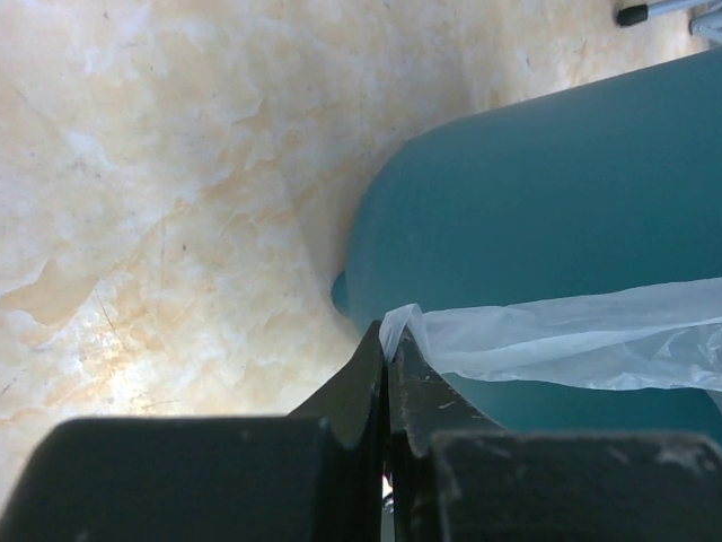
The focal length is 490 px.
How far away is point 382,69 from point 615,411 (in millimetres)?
276

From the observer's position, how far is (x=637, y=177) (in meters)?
0.158

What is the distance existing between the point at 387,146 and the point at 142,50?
16.6cm

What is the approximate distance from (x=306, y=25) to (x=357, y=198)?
4.54 inches

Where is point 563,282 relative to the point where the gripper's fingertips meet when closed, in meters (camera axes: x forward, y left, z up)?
(0.026, -0.066, 0.015)

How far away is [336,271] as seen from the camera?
346 millimetres

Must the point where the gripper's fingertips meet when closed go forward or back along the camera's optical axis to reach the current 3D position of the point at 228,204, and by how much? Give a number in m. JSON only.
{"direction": "forward", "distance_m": 0.150}

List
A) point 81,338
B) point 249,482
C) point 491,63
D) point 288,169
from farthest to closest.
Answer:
point 491,63 → point 288,169 → point 81,338 → point 249,482

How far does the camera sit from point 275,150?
0.311m

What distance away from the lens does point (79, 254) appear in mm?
260

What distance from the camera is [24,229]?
246 mm

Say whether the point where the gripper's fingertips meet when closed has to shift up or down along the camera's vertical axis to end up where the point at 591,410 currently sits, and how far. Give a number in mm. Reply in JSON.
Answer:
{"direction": "down", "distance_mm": 30}

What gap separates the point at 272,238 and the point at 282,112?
0.080 metres

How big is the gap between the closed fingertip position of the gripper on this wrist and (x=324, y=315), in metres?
0.199

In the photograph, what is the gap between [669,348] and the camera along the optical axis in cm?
13.8

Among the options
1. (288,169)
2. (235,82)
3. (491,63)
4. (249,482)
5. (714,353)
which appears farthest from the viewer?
(491,63)

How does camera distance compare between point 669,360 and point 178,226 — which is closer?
point 669,360

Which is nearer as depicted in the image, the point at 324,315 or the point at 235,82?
the point at 235,82

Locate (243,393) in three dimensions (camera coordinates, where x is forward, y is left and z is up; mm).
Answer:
(319, 76, -79)

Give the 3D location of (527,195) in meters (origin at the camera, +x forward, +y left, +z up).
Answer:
(0.192, -0.067, 0.030)

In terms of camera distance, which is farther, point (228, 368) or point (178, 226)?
point (228, 368)

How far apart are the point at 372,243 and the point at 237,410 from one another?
141 mm

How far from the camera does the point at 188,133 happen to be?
28.2cm

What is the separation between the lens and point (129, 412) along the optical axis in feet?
0.926

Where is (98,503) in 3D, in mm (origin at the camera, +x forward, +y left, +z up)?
(31, 16, -14)

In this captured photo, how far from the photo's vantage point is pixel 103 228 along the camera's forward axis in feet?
0.867

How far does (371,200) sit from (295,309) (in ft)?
0.294
